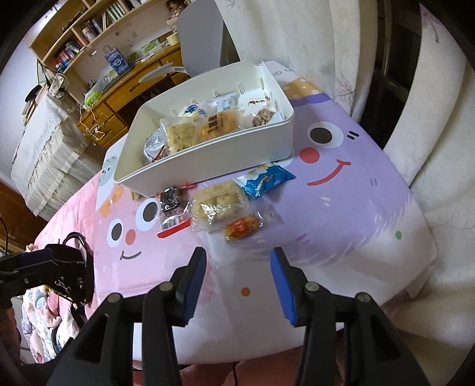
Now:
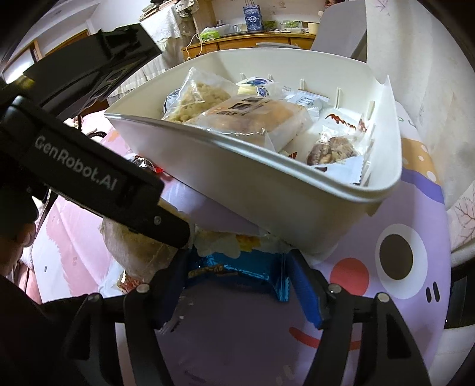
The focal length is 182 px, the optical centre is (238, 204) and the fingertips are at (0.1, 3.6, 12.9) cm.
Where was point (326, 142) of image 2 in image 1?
[257, 115]
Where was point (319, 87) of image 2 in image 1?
[225, 89]
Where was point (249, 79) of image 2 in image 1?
[183, 109]
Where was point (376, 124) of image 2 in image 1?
[270, 90]
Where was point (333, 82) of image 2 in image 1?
[232, 81]
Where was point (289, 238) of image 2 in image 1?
[274, 158]
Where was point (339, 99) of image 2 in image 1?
[241, 88]
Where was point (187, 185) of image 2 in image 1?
[209, 179]
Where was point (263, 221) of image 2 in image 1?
[260, 159]
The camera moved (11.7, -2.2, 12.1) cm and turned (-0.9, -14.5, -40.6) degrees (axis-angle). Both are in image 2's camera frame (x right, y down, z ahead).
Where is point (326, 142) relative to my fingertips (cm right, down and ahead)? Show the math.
In image 1: (257, 115)
Lens distortion: noticeable, but triangulation still works here
Corrected for the turn = (257, 115) rotated by (0.9, 14.5, 40.6) degrees = (365, 157)
Parallax in x = 365 - 326 = 39 px
Pixels from centre = 365 - 238 = 127 px
Depth = (focal length * move right - pixels from centre * move ahead) / parallax = (182 * 11.7 - 127 * 12.1) / 39 = (2129.4 - 1536.7) / 39 = 592.7 / 39 = 15.2 cm
Right of the camera: about 8.5 cm
Down from the camera: about -5.9 cm
From the fingertips = (right, down, depth) - fingertips = (8.5, -5.9, 15.2) - (0.1, 3.6, 12.9) = (8.4, -9.5, 2.3) cm
Is that point where the fingertips would close? no
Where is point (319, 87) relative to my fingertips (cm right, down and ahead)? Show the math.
In image 1: (225, 89)
Lens distortion: too large to triangulate
Depth: about 21.5 cm
Right of the camera: about 12.5 cm
Down from the camera: about -17.9 cm
From the fingertips = (right, down, depth) - fingertips = (12.5, -17.9, 21.5) - (0.1, 3.6, 12.9) = (12.4, -21.5, 8.6) cm
Is that point where the fingertips would close? no
